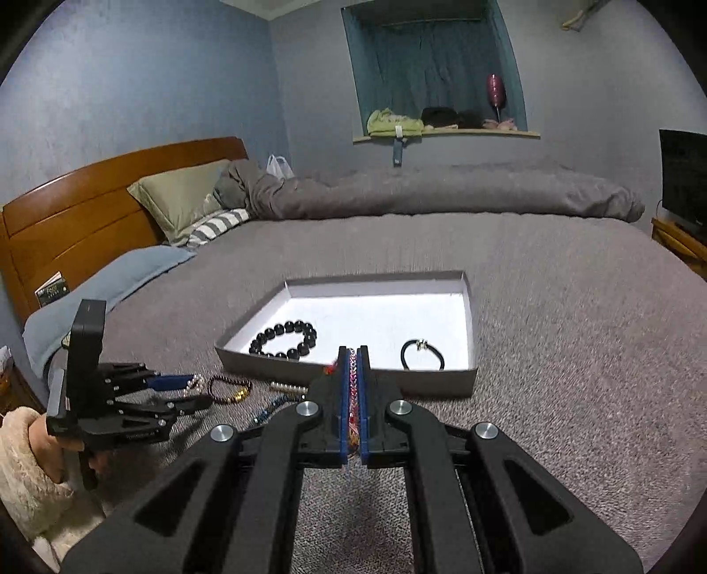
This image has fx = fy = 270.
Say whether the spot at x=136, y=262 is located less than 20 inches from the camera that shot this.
no
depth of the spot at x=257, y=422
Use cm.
approx. 23 centimetres
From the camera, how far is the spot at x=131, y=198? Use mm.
approx. 929 millimetres
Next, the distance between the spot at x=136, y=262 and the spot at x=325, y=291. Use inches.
approx. 30 inches
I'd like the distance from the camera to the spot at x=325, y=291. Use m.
approx. 0.43 metres
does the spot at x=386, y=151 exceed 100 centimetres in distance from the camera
yes
